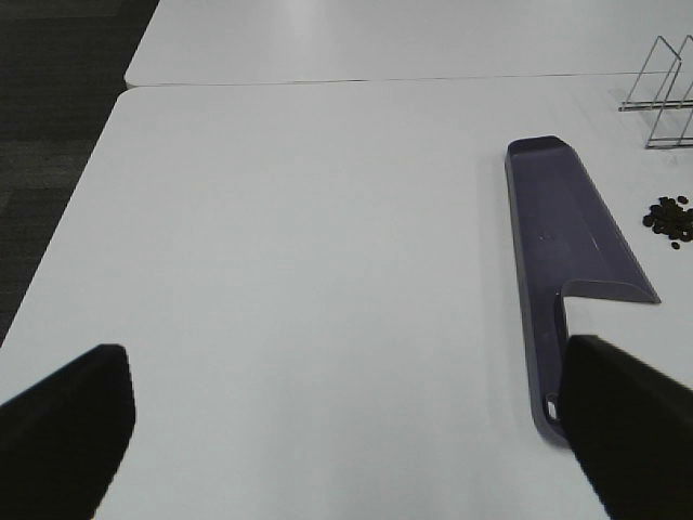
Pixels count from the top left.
Point (113, 39) — depth (mm)?
2249
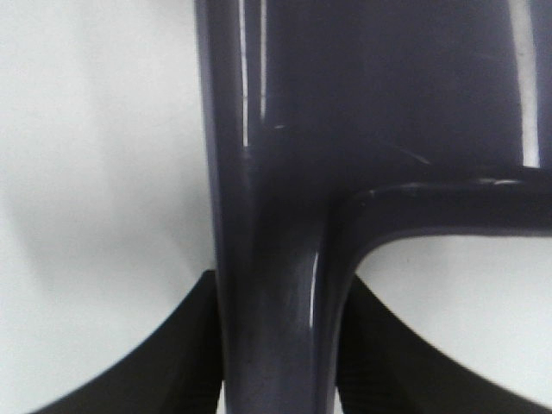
Point (356, 110) — depth (mm)?
111
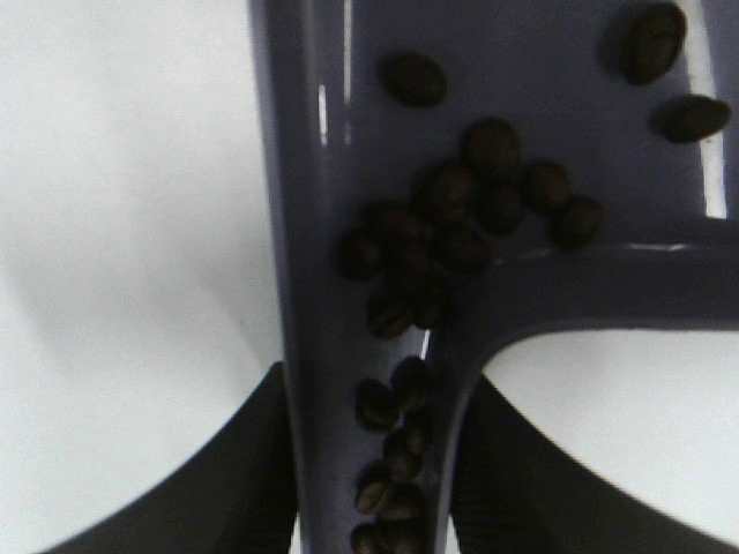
Point (73, 331) — depth (mm)?
139
